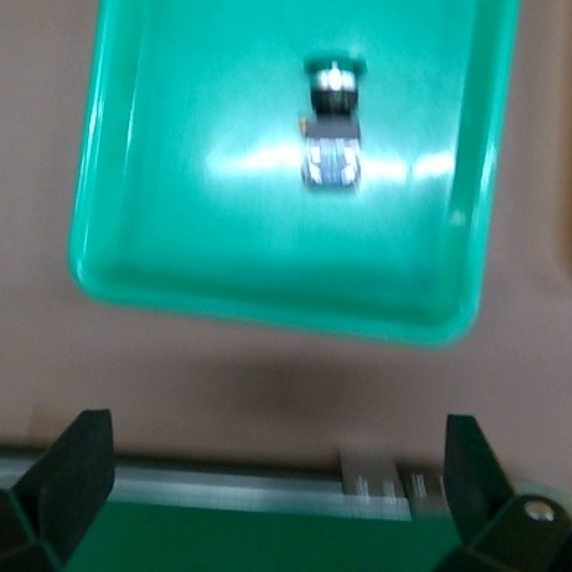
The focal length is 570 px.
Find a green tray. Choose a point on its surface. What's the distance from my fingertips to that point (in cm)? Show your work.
Where the fingertips would meet: pixel (284, 429), depth ≈ 16.4 cm
Green tray: pixel (172, 88), depth ≈ 36.7 cm
Ahead = object depth - fingertip depth = 36.7 - 16.4 = 20.3 cm
Right of the fingertips ≈ -8.6 cm
Down from the fingertips ≈ -14.7 cm
Total distance = sqrt(ahead^2 + right^2 + down^2) = sqrt(20.3^2 + (-8.6)^2 + (-14.7)^2) = 26.5 cm
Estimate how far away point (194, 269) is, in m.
0.368
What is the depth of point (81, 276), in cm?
34.5
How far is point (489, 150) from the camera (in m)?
0.346
